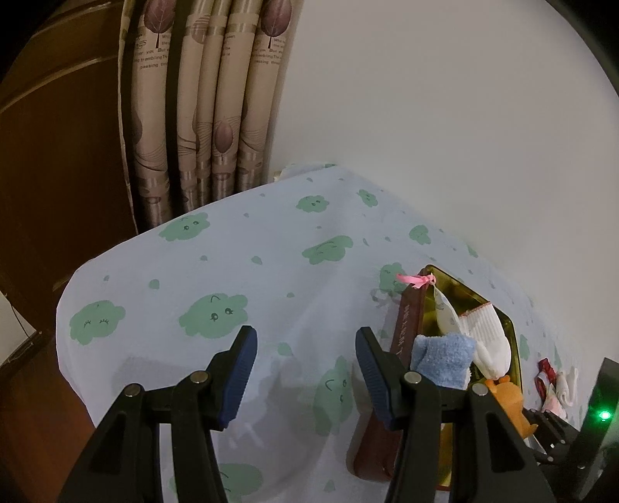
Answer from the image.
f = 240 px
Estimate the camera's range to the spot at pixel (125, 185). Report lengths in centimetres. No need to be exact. 37 cm from the camera.
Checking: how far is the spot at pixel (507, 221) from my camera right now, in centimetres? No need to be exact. That's 32 cm.
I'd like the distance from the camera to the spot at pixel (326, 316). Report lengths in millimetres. About 213 mm from the camera.
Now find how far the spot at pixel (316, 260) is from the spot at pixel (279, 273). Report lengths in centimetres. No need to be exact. I get 5 cm.
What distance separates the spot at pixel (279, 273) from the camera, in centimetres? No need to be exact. I'd say 24 cm.
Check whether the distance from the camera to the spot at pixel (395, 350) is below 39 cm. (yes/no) yes
